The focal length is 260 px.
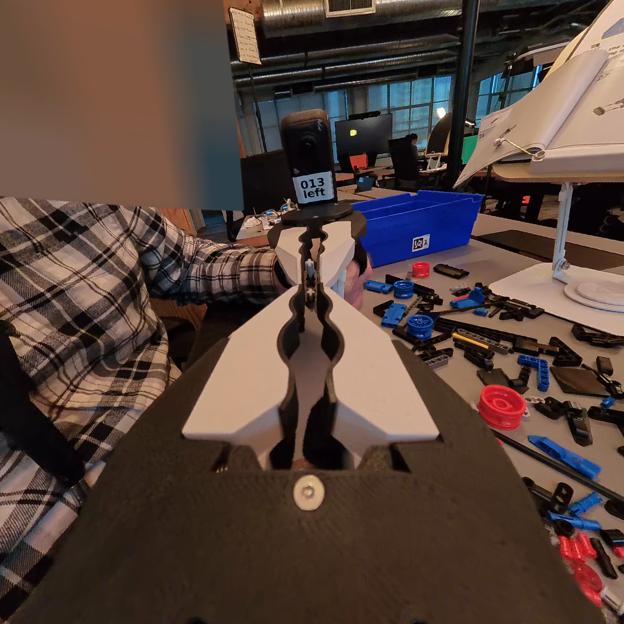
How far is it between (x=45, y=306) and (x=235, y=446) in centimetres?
22.3

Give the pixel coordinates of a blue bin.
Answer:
[418,223]

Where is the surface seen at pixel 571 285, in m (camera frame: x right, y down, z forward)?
(0.371, -0.038, 0.374)

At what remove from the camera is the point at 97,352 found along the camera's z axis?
8.66 inches

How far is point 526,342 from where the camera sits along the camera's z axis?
28.6 centimetres

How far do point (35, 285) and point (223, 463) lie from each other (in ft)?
0.755

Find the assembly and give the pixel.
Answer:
(309, 280)

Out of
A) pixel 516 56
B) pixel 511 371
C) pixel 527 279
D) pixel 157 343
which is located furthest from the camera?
pixel 516 56

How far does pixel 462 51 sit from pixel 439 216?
815mm

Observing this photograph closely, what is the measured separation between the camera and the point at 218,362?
83mm

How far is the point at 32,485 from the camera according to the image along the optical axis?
15.3 cm

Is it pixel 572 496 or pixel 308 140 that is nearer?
pixel 572 496

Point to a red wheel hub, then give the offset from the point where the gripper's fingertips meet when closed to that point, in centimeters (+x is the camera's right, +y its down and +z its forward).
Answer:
[501, 407], offset (15.7, 9.4, 6.5)

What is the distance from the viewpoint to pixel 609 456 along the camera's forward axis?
0.186 m

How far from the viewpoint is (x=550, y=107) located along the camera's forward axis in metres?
0.323

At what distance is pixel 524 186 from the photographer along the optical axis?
2.073 metres

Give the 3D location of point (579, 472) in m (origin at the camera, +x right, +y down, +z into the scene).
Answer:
(0.183, 0.109, 0.179)

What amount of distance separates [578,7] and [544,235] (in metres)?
7.620

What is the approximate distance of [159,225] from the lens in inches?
14.29

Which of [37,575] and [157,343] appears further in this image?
[157,343]

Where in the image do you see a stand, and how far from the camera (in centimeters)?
(563,227), 36.4 centimeters
